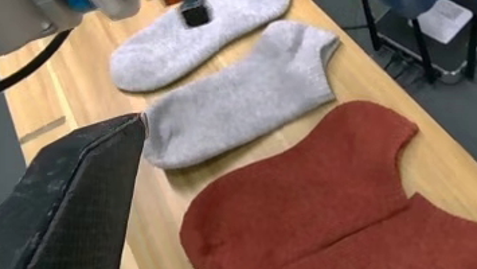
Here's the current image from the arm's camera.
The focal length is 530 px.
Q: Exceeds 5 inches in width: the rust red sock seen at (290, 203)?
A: no
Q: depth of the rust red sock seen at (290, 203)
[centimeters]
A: approx. 38.8 centimeters
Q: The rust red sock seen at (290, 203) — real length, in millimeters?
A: approx. 190 millimeters
